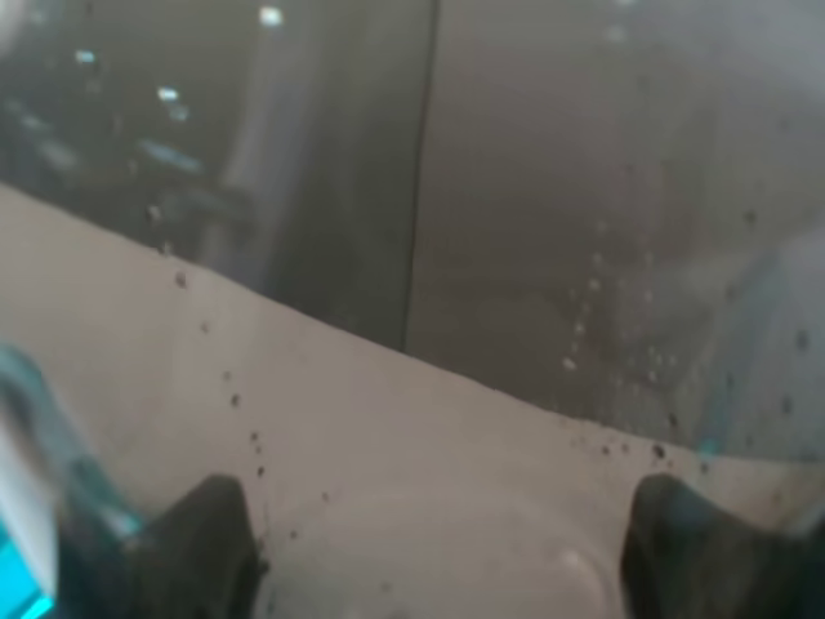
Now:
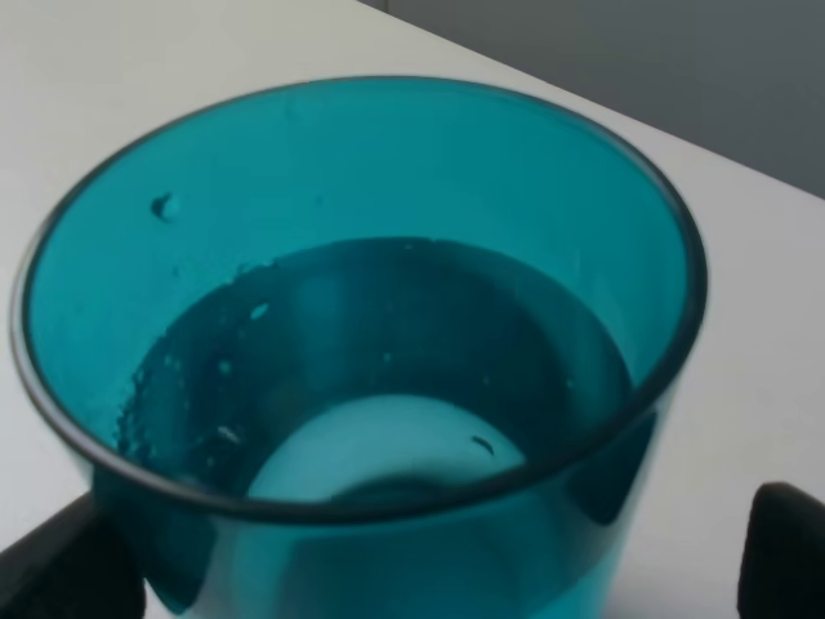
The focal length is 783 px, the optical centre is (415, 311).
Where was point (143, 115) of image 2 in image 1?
out of view
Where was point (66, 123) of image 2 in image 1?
out of view
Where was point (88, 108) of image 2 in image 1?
out of view
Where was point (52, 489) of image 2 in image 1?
out of view
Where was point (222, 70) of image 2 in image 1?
out of view
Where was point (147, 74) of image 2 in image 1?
out of view
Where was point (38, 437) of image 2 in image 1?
out of view
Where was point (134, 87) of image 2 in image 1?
out of view
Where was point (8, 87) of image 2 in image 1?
out of view
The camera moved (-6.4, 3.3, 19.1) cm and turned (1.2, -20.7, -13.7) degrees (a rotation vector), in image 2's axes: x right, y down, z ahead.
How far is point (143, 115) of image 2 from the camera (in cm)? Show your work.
Same point in image 1: out of view, so can't triangulate
Depth ≈ 30.5 cm
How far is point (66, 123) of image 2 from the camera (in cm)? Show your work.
Same point in image 1: out of view, so can't triangulate
Depth ≈ 30.4 cm
